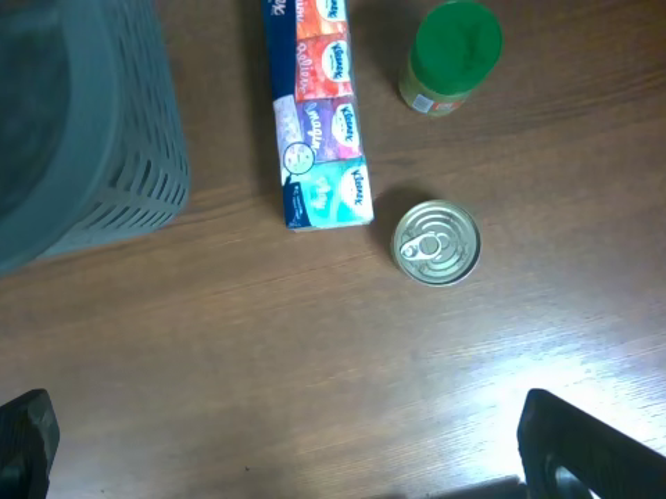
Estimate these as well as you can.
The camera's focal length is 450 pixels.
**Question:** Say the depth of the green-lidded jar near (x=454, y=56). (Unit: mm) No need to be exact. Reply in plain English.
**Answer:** Depth: 358 mm.

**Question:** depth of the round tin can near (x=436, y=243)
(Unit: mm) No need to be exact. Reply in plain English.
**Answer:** Looks like 407 mm.

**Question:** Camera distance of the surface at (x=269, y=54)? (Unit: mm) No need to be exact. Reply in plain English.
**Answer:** Around 385 mm.

